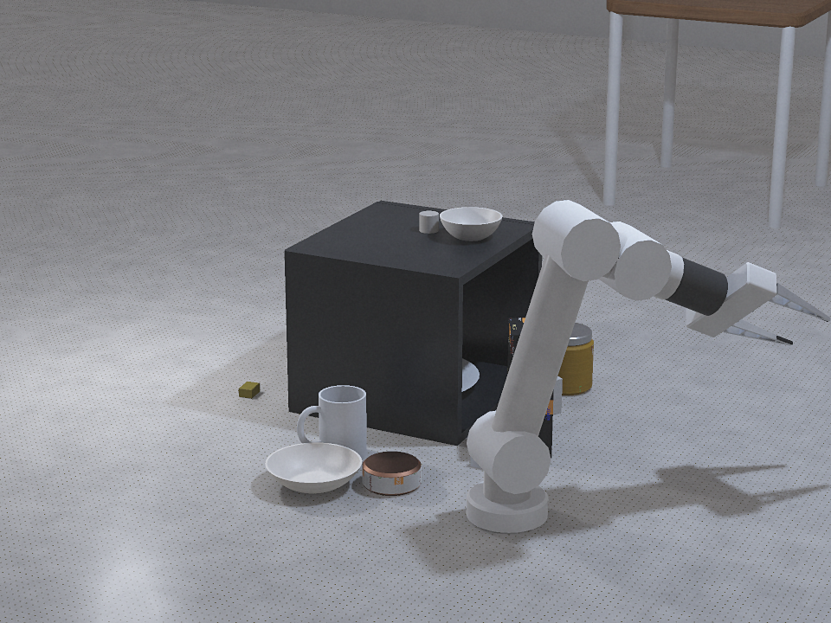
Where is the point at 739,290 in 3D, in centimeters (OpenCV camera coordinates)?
(44.3, -2.9, 235.0)

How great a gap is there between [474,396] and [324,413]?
321 millimetres

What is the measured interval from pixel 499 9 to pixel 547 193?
2.134 meters

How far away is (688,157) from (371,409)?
6.059 ft

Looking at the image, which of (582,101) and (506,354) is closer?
(506,354)

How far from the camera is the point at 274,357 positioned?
2960 mm

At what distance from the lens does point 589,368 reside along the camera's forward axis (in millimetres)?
2796

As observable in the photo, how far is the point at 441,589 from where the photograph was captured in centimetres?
218.5

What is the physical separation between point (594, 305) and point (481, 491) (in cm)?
91.4

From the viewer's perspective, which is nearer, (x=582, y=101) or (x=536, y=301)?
(x=536, y=301)

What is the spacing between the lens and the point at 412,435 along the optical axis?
2.640 m

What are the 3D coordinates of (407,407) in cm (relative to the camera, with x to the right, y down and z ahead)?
(-1.3, 14.6, 262.8)

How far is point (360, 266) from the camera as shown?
2590 mm

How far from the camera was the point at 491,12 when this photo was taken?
5962 millimetres

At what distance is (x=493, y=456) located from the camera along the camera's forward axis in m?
2.291

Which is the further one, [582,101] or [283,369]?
[582,101]

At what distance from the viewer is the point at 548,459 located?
2.319 meters
